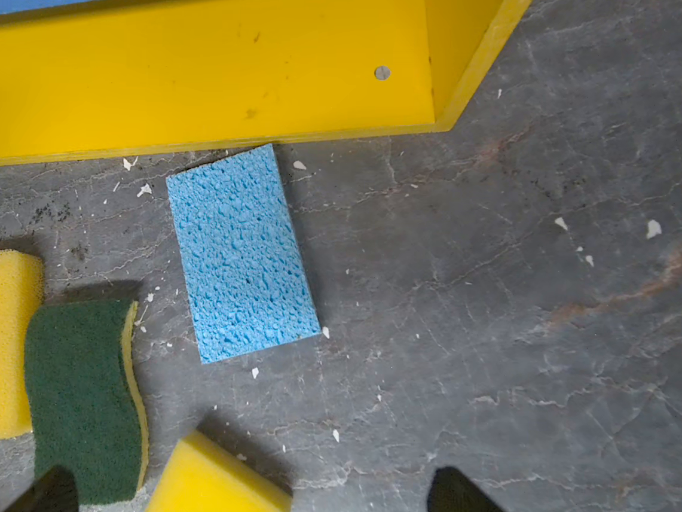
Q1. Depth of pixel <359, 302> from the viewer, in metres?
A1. 0.26

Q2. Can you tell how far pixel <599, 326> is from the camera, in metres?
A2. 0.26

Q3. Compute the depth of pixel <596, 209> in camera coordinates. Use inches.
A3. 11

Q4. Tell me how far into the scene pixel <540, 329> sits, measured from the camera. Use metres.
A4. 0.26

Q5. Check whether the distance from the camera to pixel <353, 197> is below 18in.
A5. Yep.

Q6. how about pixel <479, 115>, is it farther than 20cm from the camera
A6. Yep.

